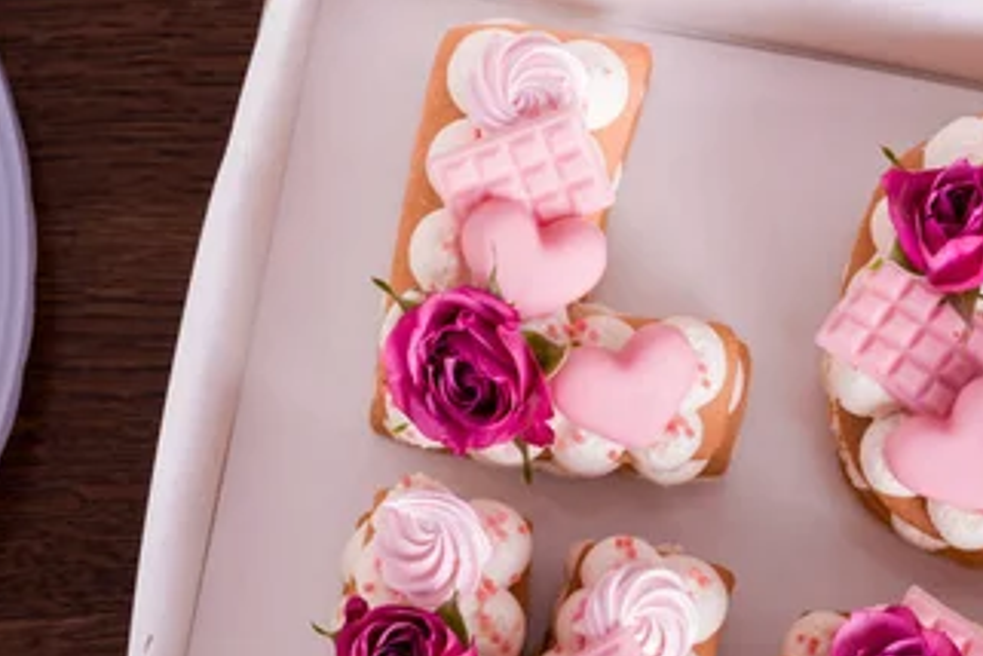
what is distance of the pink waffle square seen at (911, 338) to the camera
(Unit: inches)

Looks like 22.0 in.

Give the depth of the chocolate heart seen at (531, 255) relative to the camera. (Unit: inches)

22.0 in.

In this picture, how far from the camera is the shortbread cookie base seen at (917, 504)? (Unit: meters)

Looks like 0.563 m.

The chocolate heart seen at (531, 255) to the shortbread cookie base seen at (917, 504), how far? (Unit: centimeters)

They're about 9.8 cm apart.

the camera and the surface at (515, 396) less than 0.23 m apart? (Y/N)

N

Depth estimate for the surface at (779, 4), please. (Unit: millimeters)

Roughly 576 mm.

